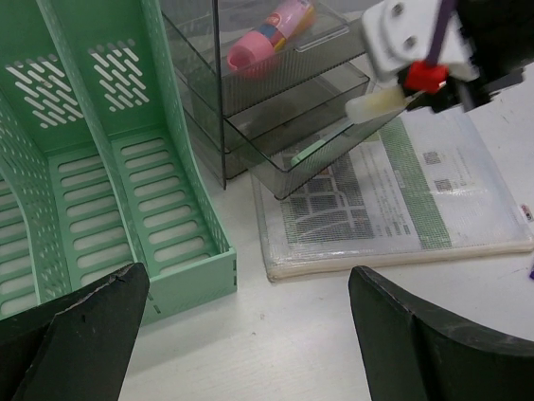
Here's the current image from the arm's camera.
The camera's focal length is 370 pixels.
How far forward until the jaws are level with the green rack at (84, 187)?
Close to 24.4 cm.
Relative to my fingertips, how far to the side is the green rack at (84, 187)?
Probably 21.0 cm to the left.
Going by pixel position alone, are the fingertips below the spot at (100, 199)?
Yes.
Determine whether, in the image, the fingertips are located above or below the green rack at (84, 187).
The fingertips appear below the green rack at (84, 187) in the image.
